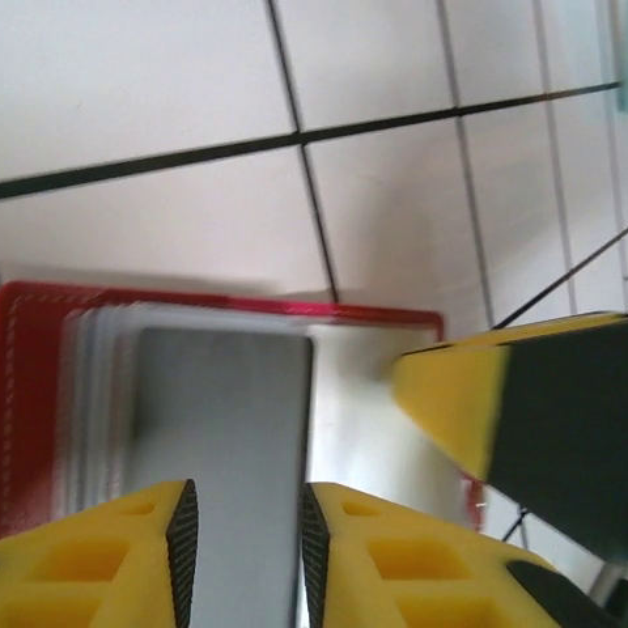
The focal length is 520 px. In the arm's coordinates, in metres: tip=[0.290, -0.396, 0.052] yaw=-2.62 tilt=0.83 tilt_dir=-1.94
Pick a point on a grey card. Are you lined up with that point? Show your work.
Grey card: at (220, 419)
Spot straight below the gripper: (153, 467)
Gap right in the picture ≈ 0.018 m
Gap up in the picture ≈ 0.009 m
Picture right, in the arm's axes = (cos(yaw), sin(yaw)) = (cos(-2.62), sin(-2.62)) = (-0.867, -0.498)
Picture up, in the arm's axes = (-sin(yaw), cos(yaw)) = (0.498, -0.867)
Move = gap right · picture right + gap up · picture up = 0.018 · (-0.867, -0.498) + 0.009 · (0.498, -0.867) = (-0.011, -0.017) m
Target = tip + move = (0.290, -0.396) + (-0.011, -0.017) = (0.279, -0.413) m
Length of the move = √((-0.011)² + (-0.017)²) = 0.02025 m
Lined up (within 0.02 m)? 0.02025 ≥ 0.02, so no
